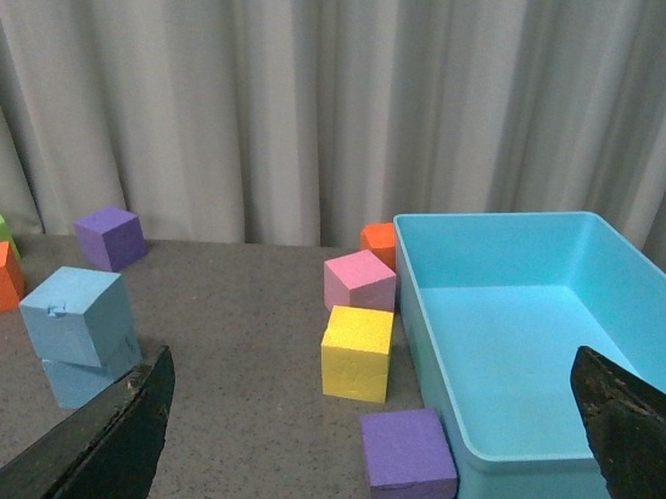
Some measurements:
<question>Is the point at (77, 420) less than 20 cm from the camera? Yes or no?</question>
<answer>yes</answer>
<question>Is the point at (126, 191) less than 40 cm from the camera? Yes or no?</question>
<answer>no</answer>
<question>Is the point at (631, 72) less than 100 cm from the camera? Yes or no?</question>
<answer>yes</answer>
<question>Is the point at (113, 302) less than 100 cm from the camera? Yes or no?</question>
<answer>yes</answer>
<question>Is the point at (417, 190) less than 30 cm from the camera? Yes or no?</question>
<answer>no</answer>
<question>Is the point at (279, 276) less than 40 cm from the camera? Yes or no?</question>
<answer>no</answer>
